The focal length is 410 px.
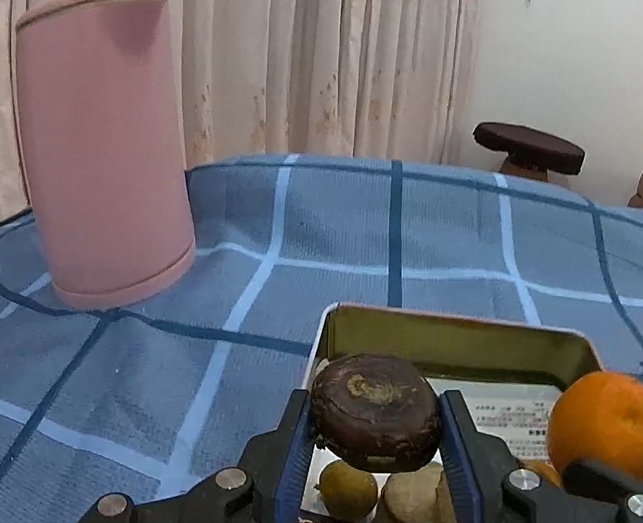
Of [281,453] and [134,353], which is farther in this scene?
[134,353]

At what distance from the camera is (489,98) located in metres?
2.25

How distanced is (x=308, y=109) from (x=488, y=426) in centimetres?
129.3

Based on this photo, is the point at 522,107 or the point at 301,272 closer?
the point at 301,272

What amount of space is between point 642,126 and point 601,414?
255.8 cm

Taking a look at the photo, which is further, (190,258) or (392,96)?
(392,96)

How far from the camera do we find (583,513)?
0.06 meters

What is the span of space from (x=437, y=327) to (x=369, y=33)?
150.7 centimetres

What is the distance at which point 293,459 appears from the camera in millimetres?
86

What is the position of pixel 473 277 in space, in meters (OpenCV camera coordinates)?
(0.121, 0.011, 0.308)

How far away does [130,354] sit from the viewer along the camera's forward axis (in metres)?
0.23

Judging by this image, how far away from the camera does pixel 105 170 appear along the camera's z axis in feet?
0.79

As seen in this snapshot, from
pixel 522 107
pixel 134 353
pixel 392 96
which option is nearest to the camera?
pixel 134 353

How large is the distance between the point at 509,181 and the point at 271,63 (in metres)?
0.99

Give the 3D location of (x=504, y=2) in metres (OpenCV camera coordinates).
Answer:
(1.043, -1.623, 1.926)

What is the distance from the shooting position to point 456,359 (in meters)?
0.21

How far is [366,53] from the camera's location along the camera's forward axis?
1431 mm

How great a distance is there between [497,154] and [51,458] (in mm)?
2549

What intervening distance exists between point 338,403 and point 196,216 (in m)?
0.32

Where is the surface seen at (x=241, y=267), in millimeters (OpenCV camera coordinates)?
(-64, 4, 320)

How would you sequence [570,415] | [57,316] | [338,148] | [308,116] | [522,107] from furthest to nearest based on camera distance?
[522,107] > [338,148] > [308,116] > [57,316] > [570,415]

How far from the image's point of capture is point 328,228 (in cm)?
35.0

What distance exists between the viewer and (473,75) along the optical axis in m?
2.22
